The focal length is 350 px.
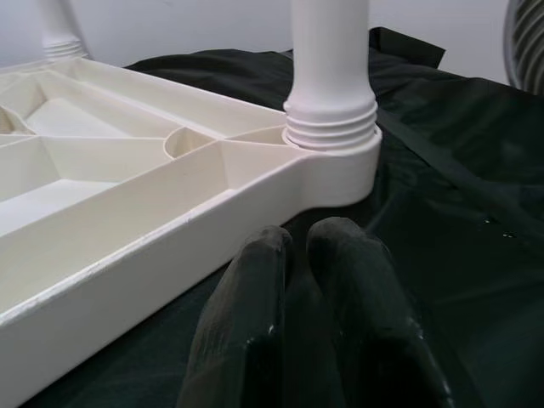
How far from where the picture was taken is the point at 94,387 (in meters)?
0.11

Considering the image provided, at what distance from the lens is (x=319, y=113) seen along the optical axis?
15.4 centimetres

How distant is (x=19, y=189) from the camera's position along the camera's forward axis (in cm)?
20.8

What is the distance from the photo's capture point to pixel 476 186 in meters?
0.18

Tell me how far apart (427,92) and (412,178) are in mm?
165

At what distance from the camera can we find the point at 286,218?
163 millimetres

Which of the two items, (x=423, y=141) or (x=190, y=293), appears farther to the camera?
(x=423, y=141)

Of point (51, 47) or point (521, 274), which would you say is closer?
point (521, 274)

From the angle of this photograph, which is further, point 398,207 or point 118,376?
point 398,207

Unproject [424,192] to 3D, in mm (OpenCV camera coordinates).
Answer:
(82, -4, 186)

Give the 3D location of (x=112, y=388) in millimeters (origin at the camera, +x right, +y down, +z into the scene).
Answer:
(-51, 60, 108)

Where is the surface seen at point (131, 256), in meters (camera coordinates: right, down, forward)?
(-0.048, 0.019, 0.117)

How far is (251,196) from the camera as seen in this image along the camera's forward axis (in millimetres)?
152

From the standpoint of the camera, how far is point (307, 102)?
0.16m

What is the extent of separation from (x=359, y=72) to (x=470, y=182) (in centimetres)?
9.3

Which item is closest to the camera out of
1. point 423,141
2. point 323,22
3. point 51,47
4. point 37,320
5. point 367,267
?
point 367,267

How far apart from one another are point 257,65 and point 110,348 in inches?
15.67

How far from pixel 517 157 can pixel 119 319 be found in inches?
9.30

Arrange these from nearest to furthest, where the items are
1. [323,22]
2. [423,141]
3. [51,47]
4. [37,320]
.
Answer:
[37,320]
[323,22]
[423,141]
[51,47]

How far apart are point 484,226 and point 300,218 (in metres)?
0.09

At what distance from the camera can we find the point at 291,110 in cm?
16.3

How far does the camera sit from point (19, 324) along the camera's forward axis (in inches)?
3.78

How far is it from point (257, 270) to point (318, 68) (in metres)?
0.11
